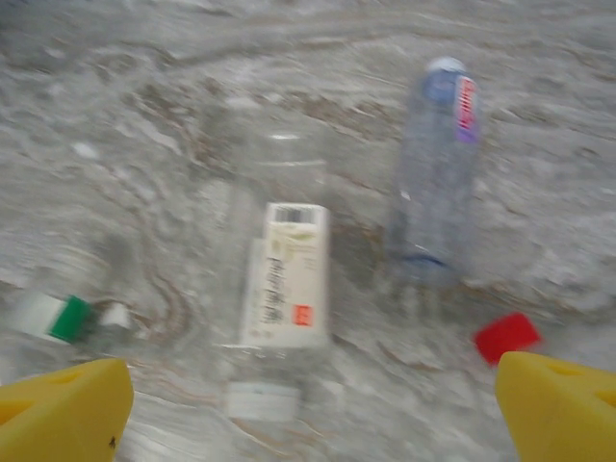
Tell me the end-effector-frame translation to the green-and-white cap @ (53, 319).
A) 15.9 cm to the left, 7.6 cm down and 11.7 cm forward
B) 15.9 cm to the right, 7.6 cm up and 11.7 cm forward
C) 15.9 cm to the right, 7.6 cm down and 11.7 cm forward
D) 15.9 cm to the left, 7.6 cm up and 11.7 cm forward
A

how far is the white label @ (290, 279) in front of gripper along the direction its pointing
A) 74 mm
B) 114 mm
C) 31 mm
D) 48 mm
B

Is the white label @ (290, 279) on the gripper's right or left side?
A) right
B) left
B

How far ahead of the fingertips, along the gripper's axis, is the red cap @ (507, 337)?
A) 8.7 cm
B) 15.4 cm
A

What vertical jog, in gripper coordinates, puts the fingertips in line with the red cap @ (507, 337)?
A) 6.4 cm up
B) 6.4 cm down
B

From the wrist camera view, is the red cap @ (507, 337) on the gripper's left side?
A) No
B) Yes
A

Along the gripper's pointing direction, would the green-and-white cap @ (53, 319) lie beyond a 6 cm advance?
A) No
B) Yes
B

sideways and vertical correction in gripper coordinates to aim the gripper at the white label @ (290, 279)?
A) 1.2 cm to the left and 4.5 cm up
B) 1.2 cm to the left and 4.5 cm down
B

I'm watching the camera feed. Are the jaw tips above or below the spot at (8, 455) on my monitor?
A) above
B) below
A

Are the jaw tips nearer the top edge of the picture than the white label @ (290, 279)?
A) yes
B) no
B

